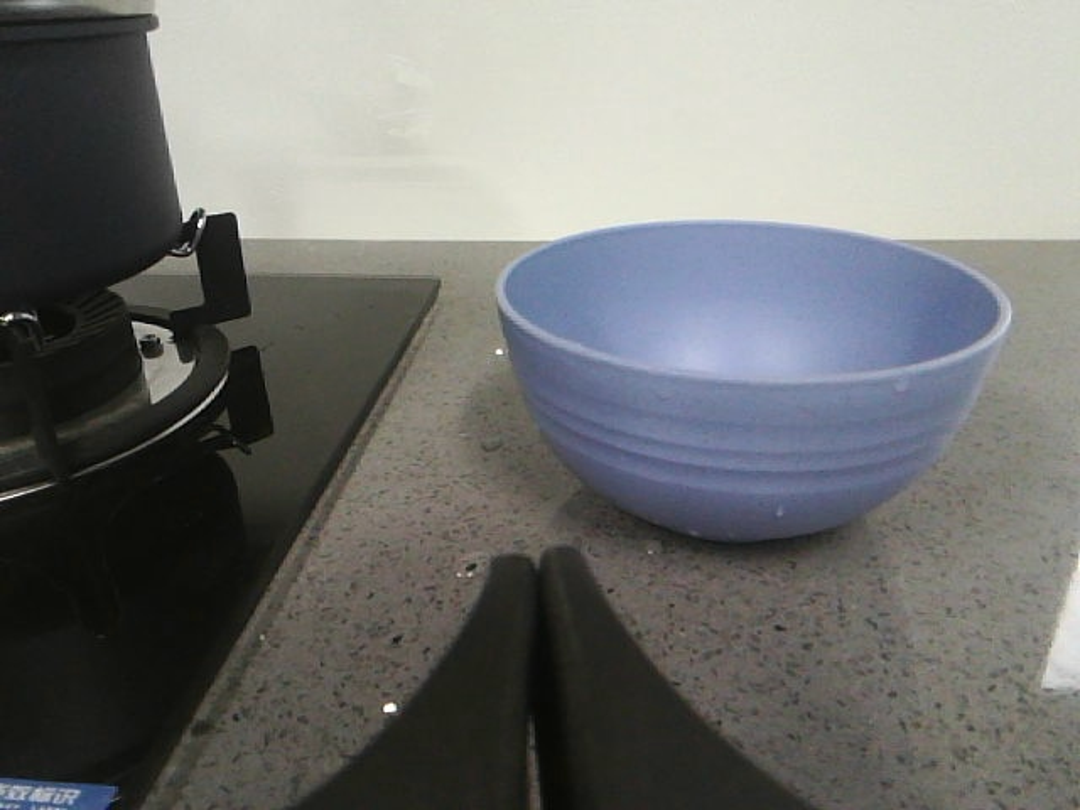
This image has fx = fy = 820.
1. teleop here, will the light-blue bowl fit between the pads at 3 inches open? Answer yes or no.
No.
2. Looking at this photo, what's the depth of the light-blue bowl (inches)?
7.5 inches.
